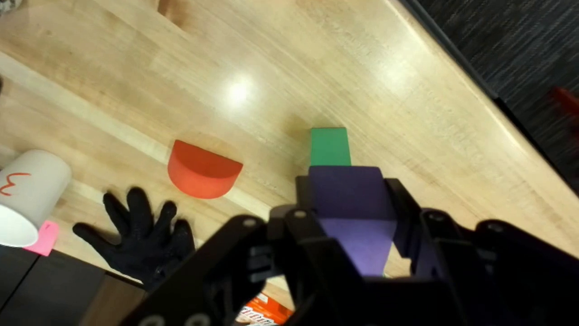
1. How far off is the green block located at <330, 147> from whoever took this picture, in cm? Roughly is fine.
I'd estimate 32 cm.
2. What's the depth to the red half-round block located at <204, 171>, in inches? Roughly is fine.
That's 14 in.
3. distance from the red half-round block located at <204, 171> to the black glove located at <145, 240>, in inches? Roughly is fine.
Approximately 7 in.
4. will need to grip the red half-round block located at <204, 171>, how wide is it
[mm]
Approximately 74 mm.
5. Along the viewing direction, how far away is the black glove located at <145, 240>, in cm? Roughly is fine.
Approximately 46 cm.
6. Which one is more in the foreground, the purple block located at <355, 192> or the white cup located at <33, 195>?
Pretty sure it's the purple block.
